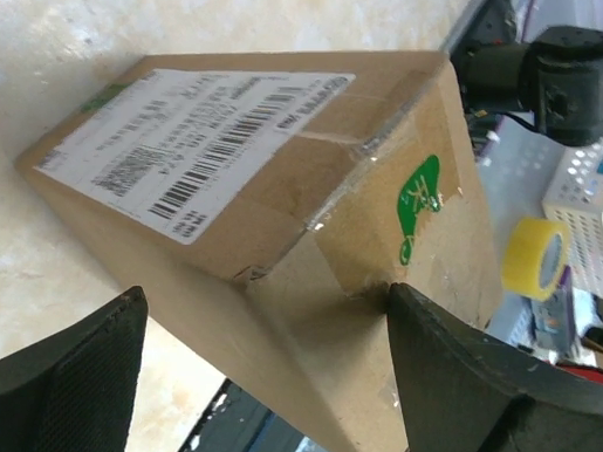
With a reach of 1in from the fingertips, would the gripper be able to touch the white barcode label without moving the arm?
No
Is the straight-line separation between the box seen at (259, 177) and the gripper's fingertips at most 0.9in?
No
